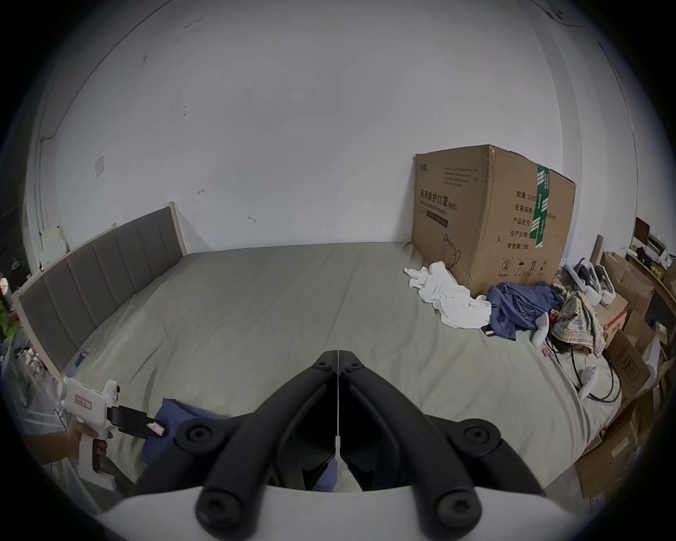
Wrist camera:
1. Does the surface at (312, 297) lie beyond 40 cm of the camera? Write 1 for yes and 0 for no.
1
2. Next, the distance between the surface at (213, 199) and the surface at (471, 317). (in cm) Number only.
137.5
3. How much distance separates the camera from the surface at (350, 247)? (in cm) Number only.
104.6
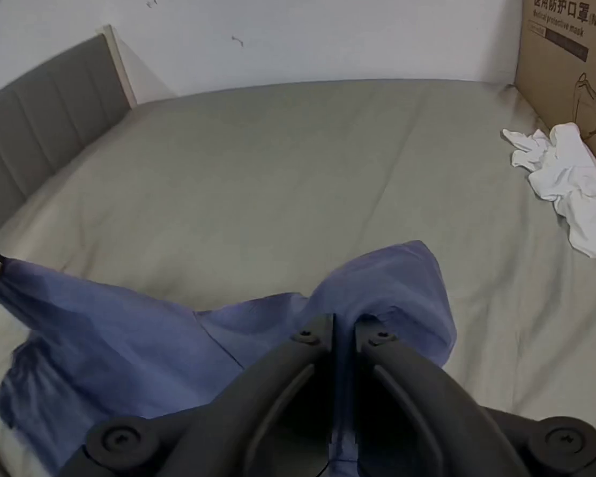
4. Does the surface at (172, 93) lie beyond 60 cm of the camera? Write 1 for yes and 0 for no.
1
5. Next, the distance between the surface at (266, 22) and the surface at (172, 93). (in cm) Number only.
52.0
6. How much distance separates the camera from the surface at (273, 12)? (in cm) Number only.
78.1
